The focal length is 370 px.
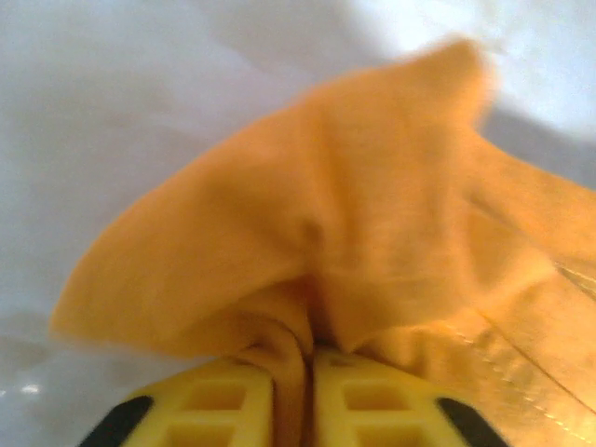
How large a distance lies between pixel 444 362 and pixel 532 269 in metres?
0.04

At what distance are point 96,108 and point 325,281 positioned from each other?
0.06 m

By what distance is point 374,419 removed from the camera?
59 millimetres

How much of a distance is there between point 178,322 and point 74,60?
5.6cm

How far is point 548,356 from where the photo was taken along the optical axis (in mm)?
117

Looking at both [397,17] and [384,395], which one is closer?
[384,395]

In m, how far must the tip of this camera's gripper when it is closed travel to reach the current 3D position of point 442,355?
0.04

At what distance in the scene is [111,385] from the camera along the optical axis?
0.271 feet

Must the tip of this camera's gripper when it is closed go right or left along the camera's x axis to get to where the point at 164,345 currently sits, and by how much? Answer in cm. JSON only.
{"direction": "left", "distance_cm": 2.8}

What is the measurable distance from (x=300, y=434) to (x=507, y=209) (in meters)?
0.09

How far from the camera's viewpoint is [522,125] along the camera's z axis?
0.12 m

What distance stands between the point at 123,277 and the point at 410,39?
9.2cm

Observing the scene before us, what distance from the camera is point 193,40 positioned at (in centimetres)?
7.7

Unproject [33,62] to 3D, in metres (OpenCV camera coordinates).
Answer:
(-0.048, -0.030, 0.067)

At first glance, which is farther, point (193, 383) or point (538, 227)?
point (538, 227)

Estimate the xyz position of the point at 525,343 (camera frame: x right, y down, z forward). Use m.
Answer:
(0.074, 0.037, 0.115)

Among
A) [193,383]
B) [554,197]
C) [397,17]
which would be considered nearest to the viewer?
[193,383]

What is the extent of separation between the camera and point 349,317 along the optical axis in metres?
0.09

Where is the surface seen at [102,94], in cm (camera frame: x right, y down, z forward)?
(-3.8, -2.6, 7.2)

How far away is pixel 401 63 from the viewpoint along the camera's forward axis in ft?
0.32

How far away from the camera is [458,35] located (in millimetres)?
102

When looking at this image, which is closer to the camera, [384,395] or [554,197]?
[384,395]

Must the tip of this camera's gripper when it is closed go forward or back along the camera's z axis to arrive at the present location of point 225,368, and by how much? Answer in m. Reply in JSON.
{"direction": "back", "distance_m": 0.019}

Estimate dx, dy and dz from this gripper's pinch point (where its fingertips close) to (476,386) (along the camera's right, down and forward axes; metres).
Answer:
(0.055, 0.014, 0.016)

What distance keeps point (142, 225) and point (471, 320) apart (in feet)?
0.32

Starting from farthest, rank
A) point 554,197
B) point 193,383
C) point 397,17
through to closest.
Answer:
point 554,197
point 397,17
point 193,383

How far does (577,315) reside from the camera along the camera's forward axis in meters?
0.12
